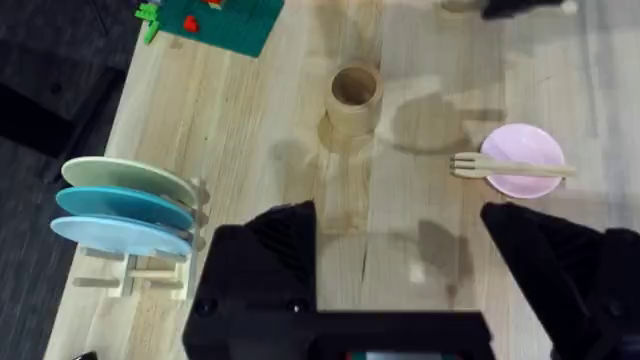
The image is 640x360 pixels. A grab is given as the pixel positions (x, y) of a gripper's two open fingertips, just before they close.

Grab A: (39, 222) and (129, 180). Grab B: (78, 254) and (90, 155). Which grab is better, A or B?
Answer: B

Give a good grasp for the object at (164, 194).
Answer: [[71, 248], [120, 157]]

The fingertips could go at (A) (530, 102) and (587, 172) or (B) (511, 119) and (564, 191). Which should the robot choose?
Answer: B

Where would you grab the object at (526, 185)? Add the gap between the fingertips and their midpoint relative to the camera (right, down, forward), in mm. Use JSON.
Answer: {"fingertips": [[480, 134], [541, 203]], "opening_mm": 90, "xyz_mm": [196, -16, 371]}

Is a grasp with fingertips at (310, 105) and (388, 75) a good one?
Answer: Yes

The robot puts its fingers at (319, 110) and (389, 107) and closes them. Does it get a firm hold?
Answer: Yes

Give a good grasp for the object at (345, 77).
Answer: [[317, 102], [391, 98]]

